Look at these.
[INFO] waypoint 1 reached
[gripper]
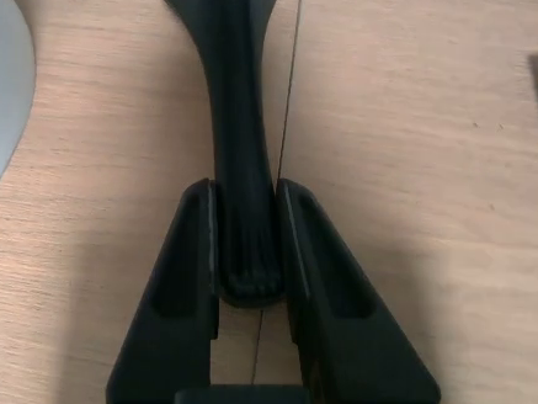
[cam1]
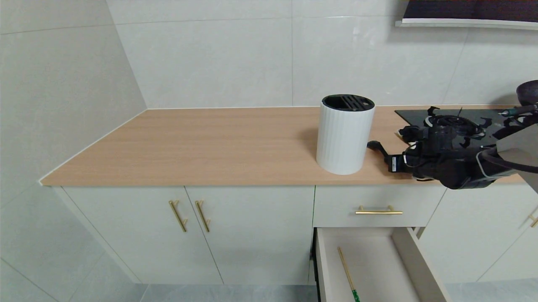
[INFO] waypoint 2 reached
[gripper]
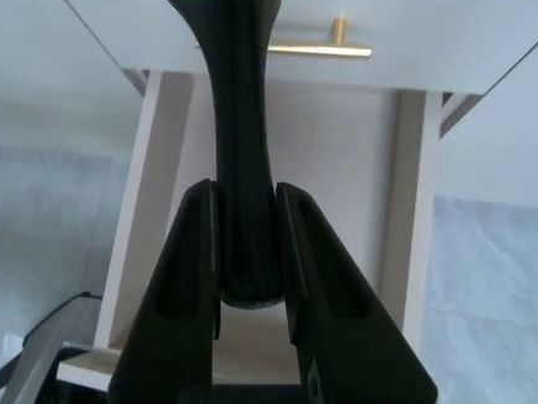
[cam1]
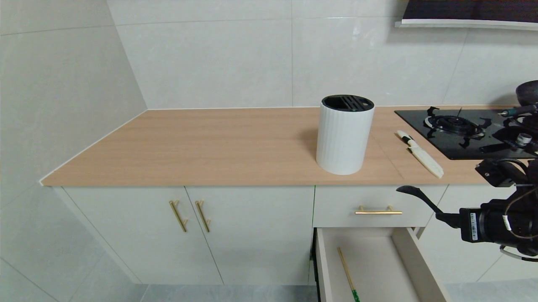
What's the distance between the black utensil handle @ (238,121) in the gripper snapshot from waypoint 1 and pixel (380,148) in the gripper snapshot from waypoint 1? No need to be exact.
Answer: About 2 in
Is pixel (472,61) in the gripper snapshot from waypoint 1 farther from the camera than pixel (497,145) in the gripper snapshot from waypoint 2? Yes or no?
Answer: No
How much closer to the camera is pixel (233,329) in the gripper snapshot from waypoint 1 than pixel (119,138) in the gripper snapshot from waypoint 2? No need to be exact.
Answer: 24 in
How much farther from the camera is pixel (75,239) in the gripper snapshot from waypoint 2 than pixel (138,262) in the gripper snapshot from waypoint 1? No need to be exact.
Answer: 34 in
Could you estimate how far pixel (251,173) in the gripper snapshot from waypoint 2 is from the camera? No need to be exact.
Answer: About 5 in
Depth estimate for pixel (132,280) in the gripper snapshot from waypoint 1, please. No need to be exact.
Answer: About 5 in
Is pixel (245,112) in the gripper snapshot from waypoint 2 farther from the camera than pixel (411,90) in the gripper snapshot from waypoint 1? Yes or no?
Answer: No
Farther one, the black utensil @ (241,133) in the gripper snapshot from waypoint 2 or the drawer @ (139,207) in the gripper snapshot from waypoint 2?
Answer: The drawer
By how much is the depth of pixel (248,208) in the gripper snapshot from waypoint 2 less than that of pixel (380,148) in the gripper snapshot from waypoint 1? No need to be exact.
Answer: 1 in
